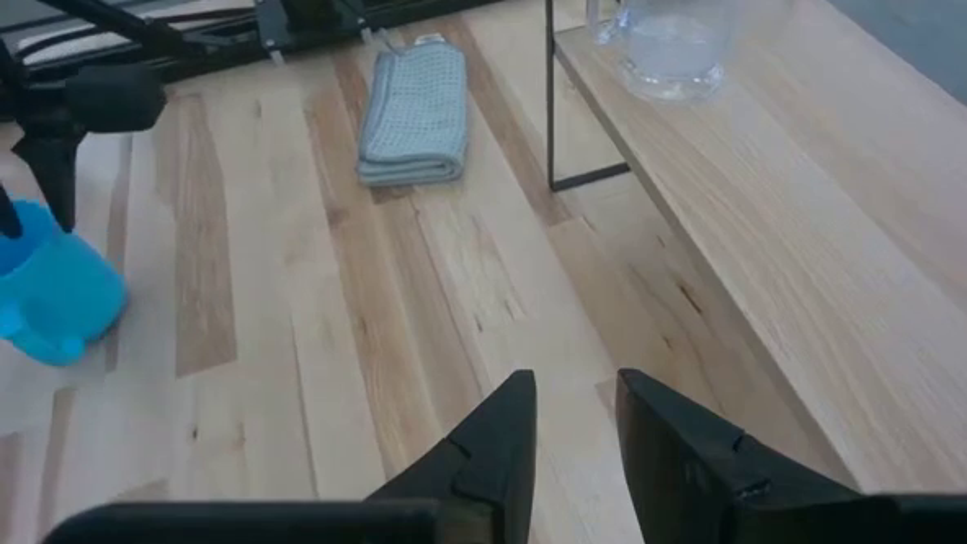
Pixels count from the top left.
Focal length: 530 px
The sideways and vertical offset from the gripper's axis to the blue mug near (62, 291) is 34.6 centimeters left and 7.5 centimeters down.
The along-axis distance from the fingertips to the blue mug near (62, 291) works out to 26.2 centimeters.
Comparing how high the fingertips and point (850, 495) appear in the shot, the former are higher.
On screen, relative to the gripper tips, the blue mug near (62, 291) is higher.
